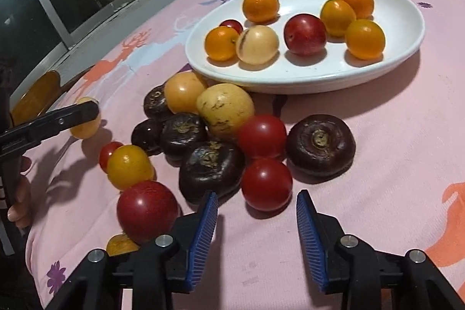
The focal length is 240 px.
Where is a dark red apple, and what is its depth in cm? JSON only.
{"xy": [146, 208], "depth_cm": 12.0}
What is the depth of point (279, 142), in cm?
14.5
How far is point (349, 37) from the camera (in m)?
0.173
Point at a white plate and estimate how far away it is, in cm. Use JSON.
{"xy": [398, 16], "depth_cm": 20.3}
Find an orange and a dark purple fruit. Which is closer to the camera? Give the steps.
Orange: pixel (366, 42), depth ≈ 16.5 cm
Dark purple fruit: pixel (321, 147), depth ≈ 13.0 cm
Comparison: 13.0 < 16.5
Answer: dark purple fruit
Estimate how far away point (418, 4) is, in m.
0.256
